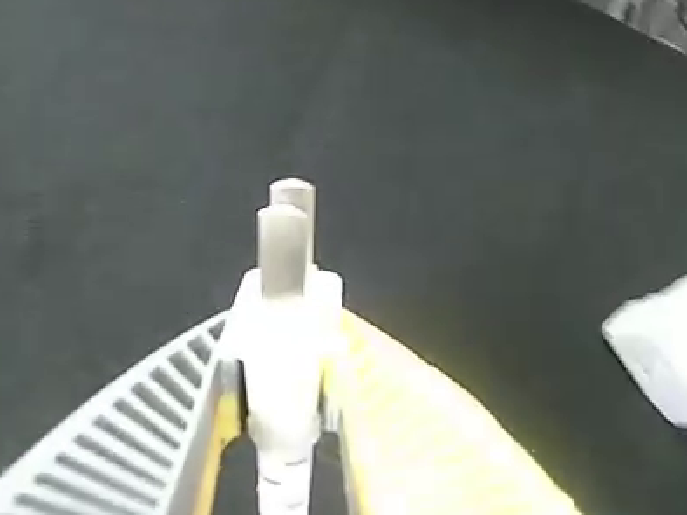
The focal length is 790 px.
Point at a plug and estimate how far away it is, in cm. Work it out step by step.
Location: (288, 302)
Opposite edges: (221, 354), (321, 370)
Size in the image = √((321 − 221)² + (370 − 354)²) = 101 px
True size ≈ 1.5 cm
Depth = focal length × true size ÷ size in the image = 790 × 1.5 ÷ 101 = 11.7 cm
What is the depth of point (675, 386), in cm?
29.3
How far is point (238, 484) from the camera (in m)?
0.277
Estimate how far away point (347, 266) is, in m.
0.306
